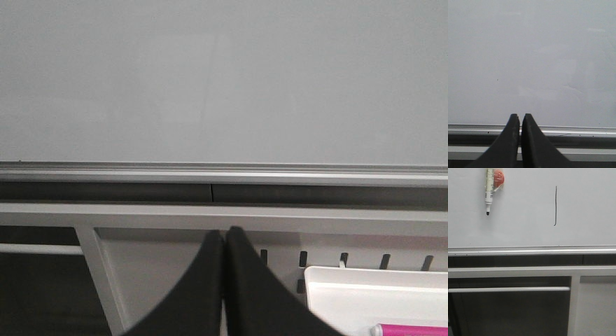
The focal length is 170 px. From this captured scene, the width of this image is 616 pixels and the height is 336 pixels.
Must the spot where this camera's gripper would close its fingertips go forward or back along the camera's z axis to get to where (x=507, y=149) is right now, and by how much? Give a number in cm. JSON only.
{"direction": "back", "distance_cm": 4.5}

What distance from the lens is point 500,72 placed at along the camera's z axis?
0.27 m

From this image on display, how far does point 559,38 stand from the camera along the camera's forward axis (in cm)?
26.3

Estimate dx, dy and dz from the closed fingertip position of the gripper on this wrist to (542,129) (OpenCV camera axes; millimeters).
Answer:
(26, 54, 202)

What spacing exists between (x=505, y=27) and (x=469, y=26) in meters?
0.05

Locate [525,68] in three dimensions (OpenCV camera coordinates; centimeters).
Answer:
(-1.1, -2.4, 27.4)

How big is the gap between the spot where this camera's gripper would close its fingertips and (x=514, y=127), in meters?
0.03

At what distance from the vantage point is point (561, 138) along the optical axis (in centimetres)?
33.1

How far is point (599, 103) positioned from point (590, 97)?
2.1 cm

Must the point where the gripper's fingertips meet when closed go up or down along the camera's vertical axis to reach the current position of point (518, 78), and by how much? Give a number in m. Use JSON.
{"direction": "up", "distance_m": 0.037}

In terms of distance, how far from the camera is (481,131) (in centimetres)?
30.4

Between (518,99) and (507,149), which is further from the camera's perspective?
(518,99)

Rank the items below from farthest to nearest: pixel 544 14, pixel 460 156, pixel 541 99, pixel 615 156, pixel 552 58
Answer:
pixel 615 156 → pixel 460 156 → pixel 541 99 → pixel 552 58 → pixel 544 14

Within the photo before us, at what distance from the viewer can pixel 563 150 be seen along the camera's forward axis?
13.51 inches

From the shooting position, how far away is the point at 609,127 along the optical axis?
1.083ft

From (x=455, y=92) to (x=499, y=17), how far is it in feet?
0.46

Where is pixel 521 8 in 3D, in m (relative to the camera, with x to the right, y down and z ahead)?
(-0.015, -0.107, 0.242)

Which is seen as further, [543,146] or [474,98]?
[474,98]

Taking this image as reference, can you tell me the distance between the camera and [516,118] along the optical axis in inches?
4.02

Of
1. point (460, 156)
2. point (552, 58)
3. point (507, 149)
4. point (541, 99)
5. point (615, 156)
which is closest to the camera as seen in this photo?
point (507, 149)

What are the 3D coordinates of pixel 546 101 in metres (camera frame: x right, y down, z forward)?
(0.025, 0.029, 0.298)

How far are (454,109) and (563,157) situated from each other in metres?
0.26

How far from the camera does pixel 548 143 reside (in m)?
0.08

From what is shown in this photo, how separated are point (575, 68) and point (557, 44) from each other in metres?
0.05

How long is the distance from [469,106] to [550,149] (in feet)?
0.79

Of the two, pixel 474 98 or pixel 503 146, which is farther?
pixel 474 98

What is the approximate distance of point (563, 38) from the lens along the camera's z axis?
264mm
